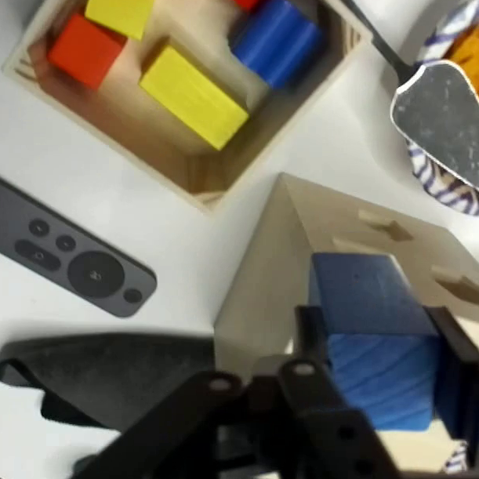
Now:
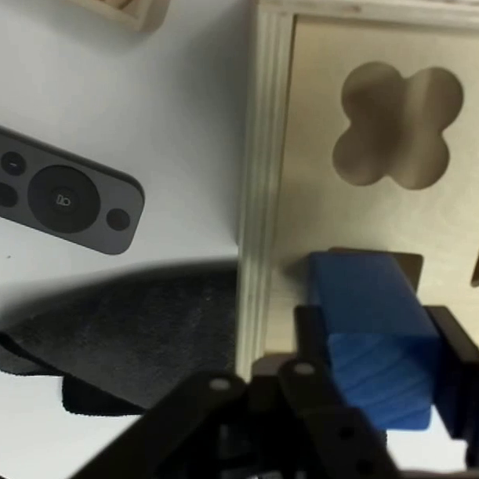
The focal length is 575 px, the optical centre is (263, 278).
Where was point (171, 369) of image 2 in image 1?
[144, 410]
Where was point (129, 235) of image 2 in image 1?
[137, 307]
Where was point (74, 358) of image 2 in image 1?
[76, 392]
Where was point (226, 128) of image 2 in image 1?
[231, 254]
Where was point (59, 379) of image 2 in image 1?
[42, 393]
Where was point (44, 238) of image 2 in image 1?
[68, 295]
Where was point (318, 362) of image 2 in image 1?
on the gripper
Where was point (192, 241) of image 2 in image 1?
[181, 319]
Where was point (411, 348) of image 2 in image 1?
moved
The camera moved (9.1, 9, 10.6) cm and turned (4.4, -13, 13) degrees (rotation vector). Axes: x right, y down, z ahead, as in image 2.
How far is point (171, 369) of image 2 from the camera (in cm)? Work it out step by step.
Match in image 1: (144, 410)
Lens distortion: small
With the camera's turn undone = (144, 410) rotated by (-4.4, 13, -13) degrees = (312, 464)
Disparity in x = 312 - 171 = 141 px
Pixels from centre = 312 - 263 = 49 px
Depth = (focal length * move right - pixels from centre * move ahead) / disparity = (575 * 9.1 - 49 * 10.6) / 141 = (5232.5 - 519.4) / 141 = 4713.1 / 141 = 33.4 cm
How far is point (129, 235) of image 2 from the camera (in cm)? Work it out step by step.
Match in image 1: (137, 307)
Lens distortion: small
With the camera's turn undone = (137, 307) rotated by (-4.4, 13, -13) degrees = (282, 363)
Disparity in x = 282 - 129 = 153 px
Pixels from centre = 282 - 263 = 19 px
Depth = (focal length * move right - pixels from centre * move ahead) / disparity = (575 * 9.1 - 19 * 10.6) / 153 = (5232.5 - 201.4) / 153 = 5031.1 / 153 = 32.9 cm
